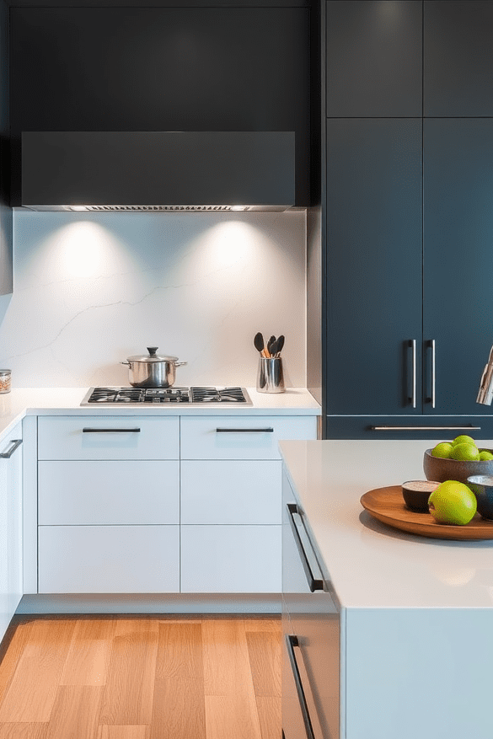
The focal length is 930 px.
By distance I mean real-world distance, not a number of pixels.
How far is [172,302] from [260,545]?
1228 millimetres

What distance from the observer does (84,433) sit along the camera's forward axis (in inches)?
152

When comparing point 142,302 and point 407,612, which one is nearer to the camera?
point 407,612

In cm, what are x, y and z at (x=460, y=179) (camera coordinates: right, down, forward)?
(90, -80, 395)

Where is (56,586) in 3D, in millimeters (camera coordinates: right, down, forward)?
(-797, 907, 3903)

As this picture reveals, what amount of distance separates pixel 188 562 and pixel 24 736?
1146mm

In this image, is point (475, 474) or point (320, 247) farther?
point (320, 247)

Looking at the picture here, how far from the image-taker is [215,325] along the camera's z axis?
4455 mm

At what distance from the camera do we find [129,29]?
3960 millimetres

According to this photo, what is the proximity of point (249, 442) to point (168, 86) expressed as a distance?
1581 millimetres

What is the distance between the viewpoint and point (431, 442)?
2.68 metres

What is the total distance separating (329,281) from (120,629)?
66.5 inches

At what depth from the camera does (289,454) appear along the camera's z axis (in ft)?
8.46

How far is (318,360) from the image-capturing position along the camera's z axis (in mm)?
4032

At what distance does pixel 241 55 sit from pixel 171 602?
2.39 m

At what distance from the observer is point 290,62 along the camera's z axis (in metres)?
4.04

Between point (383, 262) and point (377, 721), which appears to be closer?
point (377, 721)

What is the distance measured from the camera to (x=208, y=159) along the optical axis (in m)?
3.85

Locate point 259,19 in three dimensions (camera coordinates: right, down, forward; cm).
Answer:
(6, -152, 401)

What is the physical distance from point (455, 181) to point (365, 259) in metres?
0.50

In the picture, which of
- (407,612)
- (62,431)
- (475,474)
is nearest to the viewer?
(407,612)

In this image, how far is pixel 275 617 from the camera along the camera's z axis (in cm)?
408

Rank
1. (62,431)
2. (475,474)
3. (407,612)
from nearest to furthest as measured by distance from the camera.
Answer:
1. (407,612)
2. (475,474)
3. (62,431)
